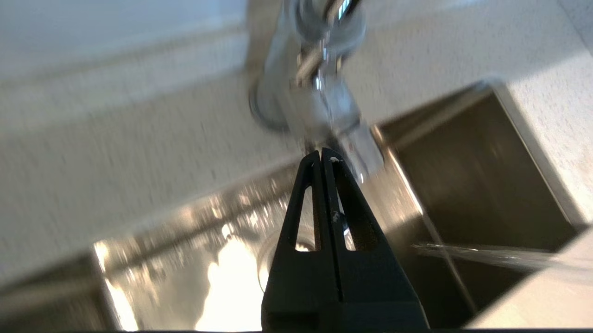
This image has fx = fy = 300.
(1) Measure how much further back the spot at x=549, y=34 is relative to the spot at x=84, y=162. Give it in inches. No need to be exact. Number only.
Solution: 5
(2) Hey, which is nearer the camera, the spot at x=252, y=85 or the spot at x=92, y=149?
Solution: spot at x=92, y=149
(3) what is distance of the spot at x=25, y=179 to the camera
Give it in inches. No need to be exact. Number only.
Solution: 9
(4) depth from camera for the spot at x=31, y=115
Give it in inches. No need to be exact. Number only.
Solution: 9
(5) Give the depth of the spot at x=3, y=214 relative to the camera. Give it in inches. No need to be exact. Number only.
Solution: 9
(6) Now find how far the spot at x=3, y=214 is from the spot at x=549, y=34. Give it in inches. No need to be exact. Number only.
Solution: 24
